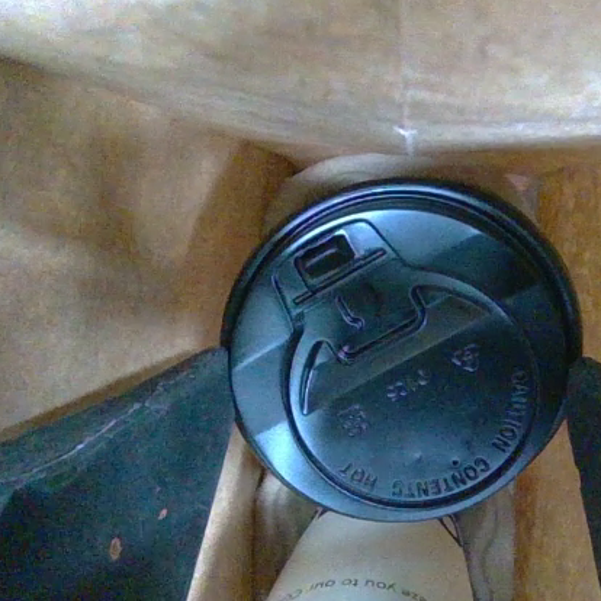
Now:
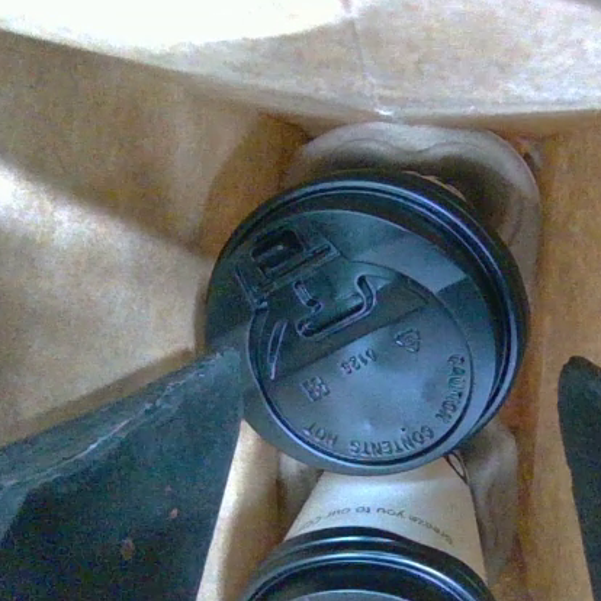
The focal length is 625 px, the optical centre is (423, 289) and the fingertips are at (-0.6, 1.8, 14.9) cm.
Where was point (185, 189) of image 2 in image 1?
[154, 220]
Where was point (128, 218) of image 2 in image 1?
[78, 253]
